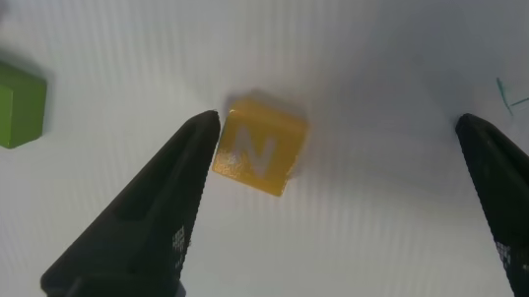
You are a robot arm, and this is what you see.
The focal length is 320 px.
How far away from the viewer does the block near column 262, row 139 sit? -> approx. 117 mm
How wide does the block near column 262, row 139 measure? -> approx. 29 mm
